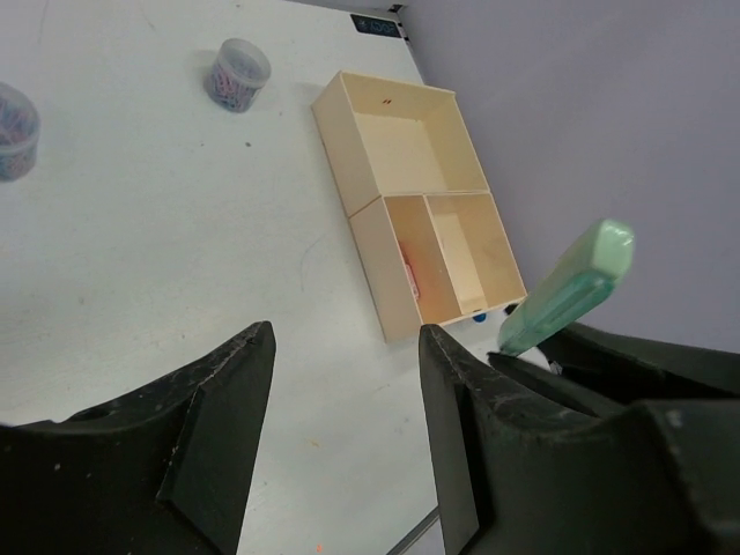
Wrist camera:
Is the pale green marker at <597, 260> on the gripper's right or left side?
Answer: right
